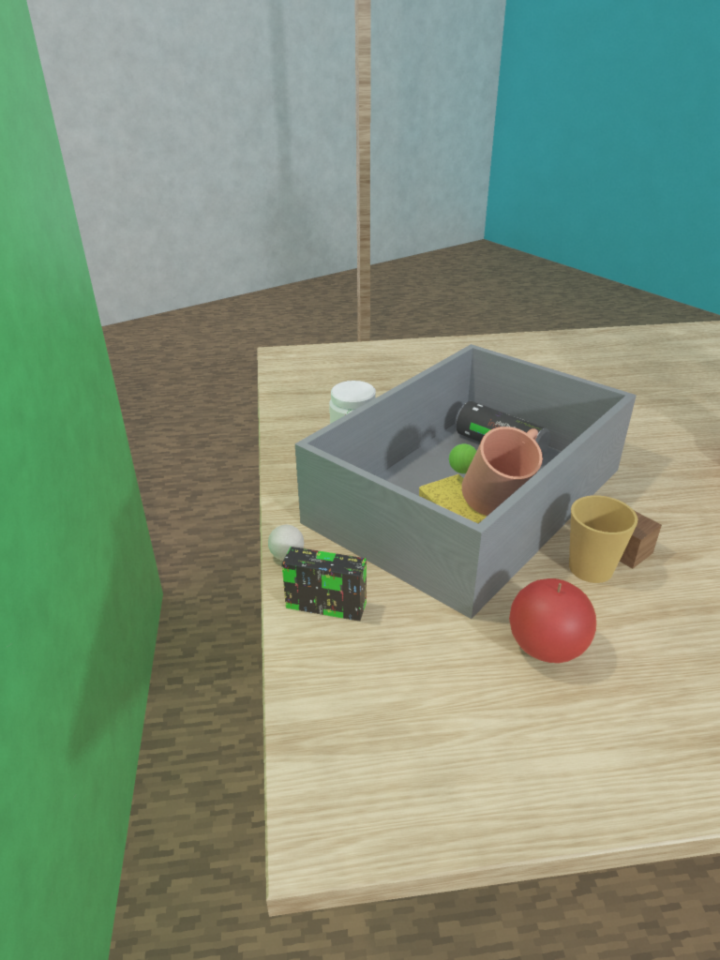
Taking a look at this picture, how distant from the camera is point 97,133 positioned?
272.9 cm

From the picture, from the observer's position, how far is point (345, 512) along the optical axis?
81.4cm

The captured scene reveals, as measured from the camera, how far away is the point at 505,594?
780 mm

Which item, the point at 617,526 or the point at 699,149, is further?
the point at 699,149

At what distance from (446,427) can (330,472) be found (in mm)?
332

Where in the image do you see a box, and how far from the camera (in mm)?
(324, 583), 727 mm

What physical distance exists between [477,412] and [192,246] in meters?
2.536

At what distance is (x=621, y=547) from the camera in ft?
2.489

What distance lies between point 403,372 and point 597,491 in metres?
0.446

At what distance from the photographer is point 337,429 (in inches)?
33.79

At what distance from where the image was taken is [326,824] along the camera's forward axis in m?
0.563

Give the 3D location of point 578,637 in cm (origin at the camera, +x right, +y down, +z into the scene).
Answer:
(20.8, 14.9, 65.6)

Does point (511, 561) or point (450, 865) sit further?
point (511, 561)

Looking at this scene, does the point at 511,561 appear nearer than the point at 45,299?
Yes

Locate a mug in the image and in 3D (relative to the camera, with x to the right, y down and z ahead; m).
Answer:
(507, 459), at (0.184, -0.025, 0.859)

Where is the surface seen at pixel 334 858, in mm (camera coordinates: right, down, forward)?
(-20, 296, 541)

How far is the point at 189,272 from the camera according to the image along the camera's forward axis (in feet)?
10.542

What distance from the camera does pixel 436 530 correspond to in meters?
0.723

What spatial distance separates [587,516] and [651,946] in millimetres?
732
